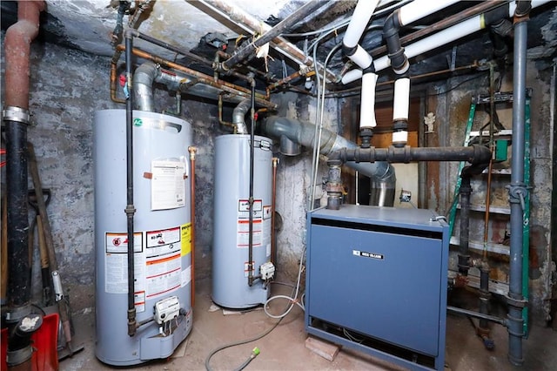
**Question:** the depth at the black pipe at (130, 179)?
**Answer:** around 1.45 m

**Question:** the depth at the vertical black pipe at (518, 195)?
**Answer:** around 1.45 m

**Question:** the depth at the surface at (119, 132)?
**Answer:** around 1.51 m

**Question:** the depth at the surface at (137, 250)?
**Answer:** around 1.52 m

